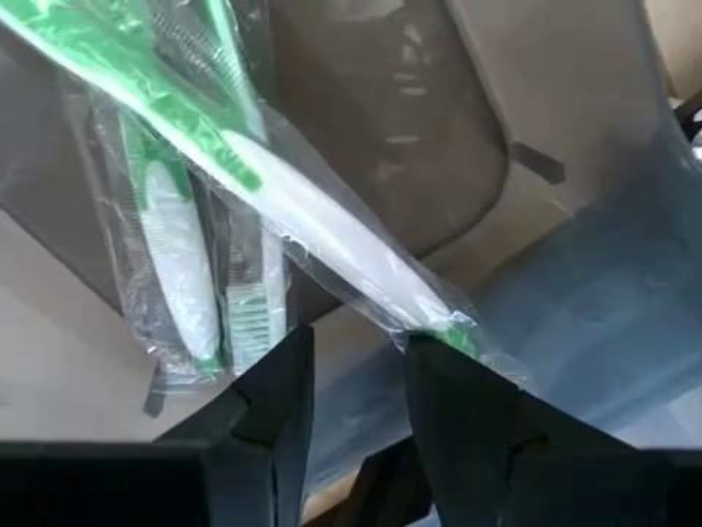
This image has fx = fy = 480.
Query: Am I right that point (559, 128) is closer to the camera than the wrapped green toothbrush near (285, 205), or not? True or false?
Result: False.
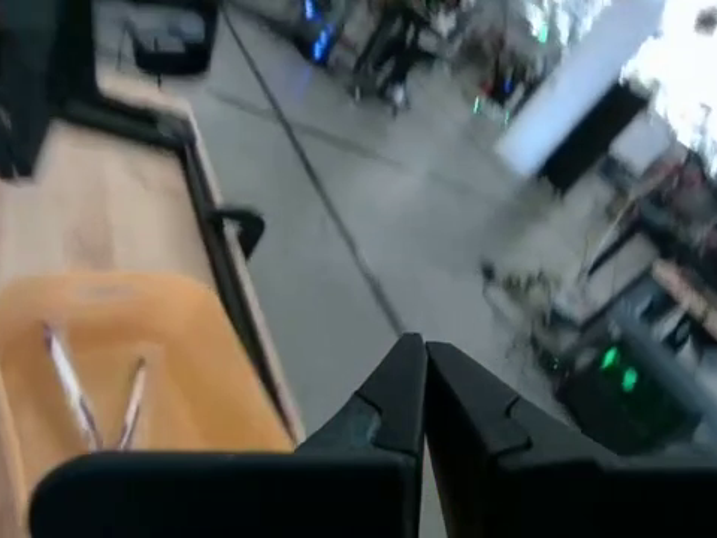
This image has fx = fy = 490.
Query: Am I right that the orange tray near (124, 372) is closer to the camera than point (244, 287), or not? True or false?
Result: True.
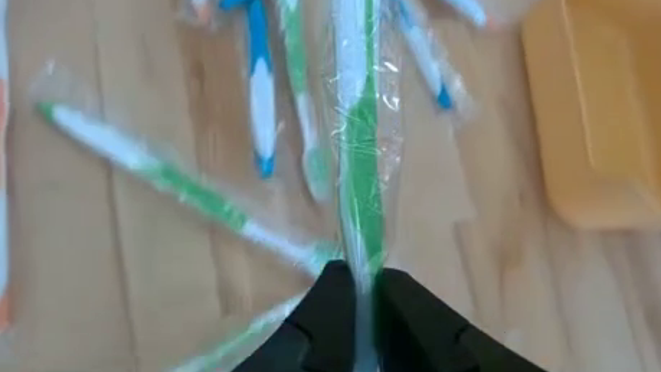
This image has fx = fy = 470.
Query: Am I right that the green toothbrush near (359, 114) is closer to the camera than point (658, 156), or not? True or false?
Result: True.
